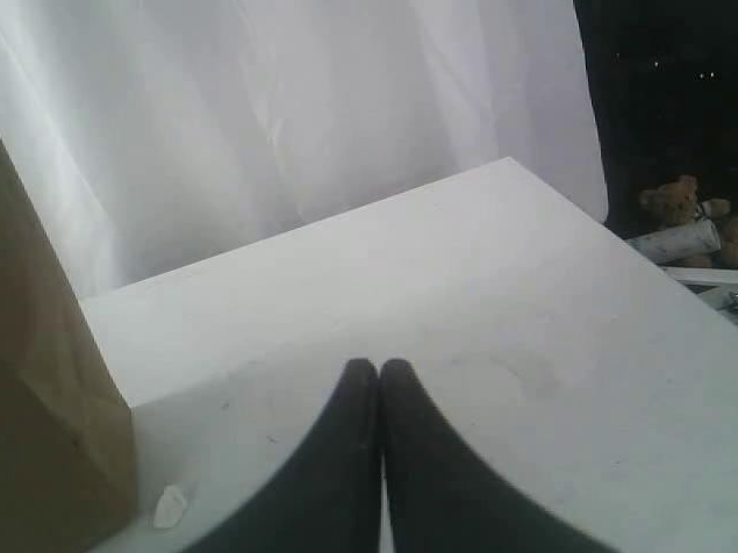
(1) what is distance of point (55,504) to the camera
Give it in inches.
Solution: 14.8in
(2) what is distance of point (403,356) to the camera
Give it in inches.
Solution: 19.2in
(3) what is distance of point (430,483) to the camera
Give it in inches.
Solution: 2.9in
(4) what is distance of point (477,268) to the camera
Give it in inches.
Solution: 22.4in
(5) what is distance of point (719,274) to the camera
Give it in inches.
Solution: 40.5in
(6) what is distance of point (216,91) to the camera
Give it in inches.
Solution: 28.9in
